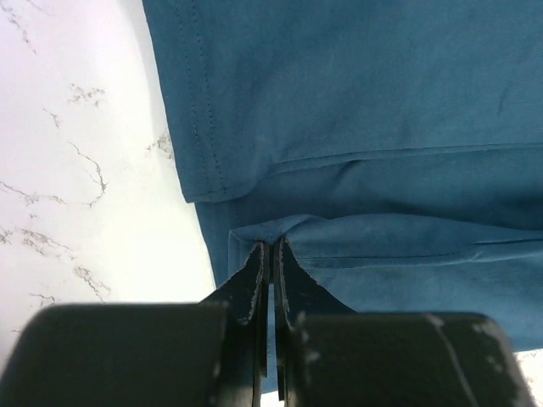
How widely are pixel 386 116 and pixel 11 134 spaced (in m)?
0.17

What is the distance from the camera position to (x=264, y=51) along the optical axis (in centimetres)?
13.9

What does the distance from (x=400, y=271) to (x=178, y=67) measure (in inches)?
5.83

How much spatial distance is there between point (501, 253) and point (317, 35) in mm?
142

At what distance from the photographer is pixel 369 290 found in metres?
0.18

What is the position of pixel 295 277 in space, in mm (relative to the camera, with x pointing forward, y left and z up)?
(96, -6, -21)

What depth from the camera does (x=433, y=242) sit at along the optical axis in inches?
6.51

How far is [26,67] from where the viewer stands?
0.14m

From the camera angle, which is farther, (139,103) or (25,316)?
(25,316)

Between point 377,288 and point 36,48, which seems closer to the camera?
point 36,48

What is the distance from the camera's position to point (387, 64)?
14.4 cm

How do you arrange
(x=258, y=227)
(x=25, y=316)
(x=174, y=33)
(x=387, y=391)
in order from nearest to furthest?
(x=387, y=391)
(x=174, y=33)
(x=258, y=227)
(x=25, y=316)

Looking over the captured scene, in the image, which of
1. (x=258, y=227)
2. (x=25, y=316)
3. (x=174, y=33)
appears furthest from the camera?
(x=25, y=316)

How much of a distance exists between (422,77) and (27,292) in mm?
224

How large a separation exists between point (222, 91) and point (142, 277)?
105 mm

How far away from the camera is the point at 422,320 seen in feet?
0.11

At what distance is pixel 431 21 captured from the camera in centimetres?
13.9

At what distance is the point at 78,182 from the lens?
0.15 m

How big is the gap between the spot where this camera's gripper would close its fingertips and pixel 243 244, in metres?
0.02

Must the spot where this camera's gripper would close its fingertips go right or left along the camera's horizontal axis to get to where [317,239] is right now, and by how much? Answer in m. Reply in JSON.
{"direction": "right", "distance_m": 0.021}

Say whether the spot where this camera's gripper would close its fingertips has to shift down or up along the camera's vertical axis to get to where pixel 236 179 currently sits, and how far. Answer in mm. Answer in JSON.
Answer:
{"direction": "up", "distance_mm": 30}

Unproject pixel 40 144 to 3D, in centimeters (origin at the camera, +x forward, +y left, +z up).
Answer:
(14.8, 10.6, 2.7)

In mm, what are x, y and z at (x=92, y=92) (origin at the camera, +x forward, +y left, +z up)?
(142, 79, 48)

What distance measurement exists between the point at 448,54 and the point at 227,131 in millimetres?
103

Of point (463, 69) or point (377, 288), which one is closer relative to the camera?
point (463, 69)

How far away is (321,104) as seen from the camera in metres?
0.15

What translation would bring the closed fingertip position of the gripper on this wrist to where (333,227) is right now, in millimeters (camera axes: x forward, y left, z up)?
(7, -28, 8)
